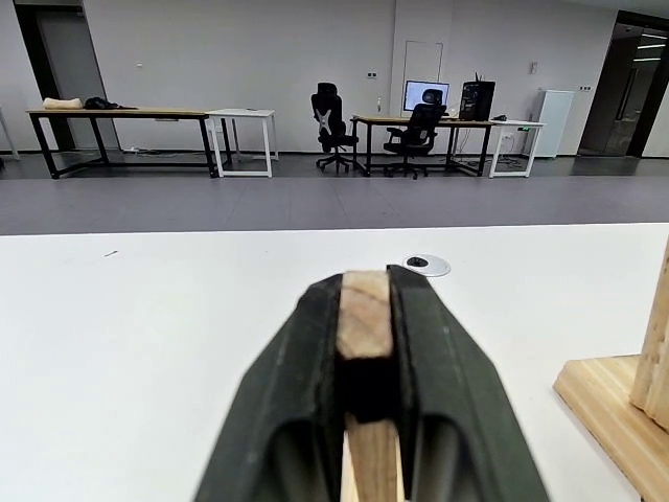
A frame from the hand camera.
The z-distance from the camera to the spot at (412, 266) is 0.382 m.
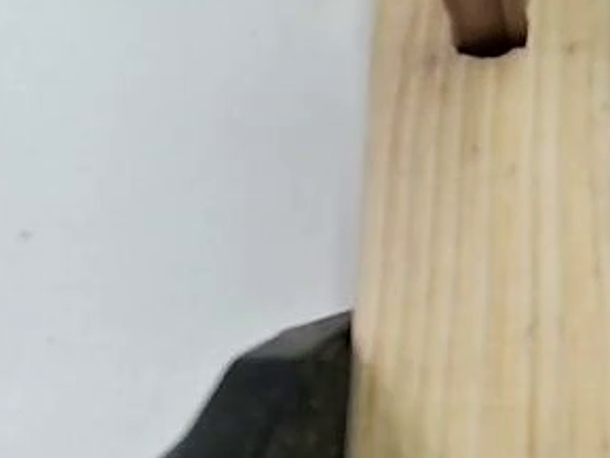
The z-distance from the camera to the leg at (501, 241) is 0.083 m.
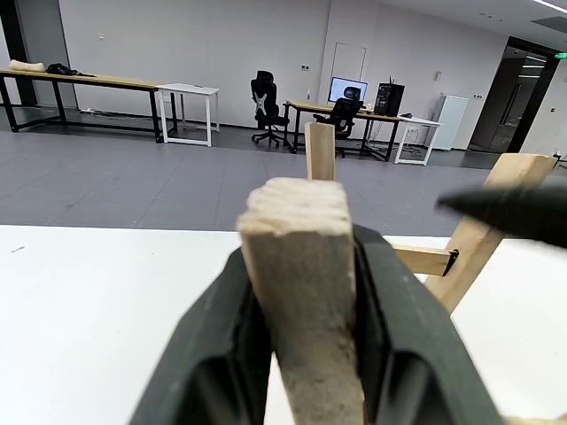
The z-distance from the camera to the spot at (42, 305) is 0.311 m.
